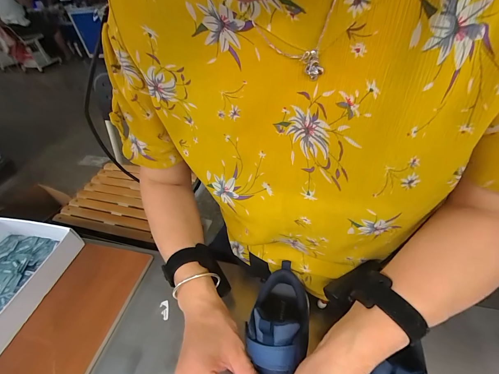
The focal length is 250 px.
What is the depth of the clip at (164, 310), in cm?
38.8
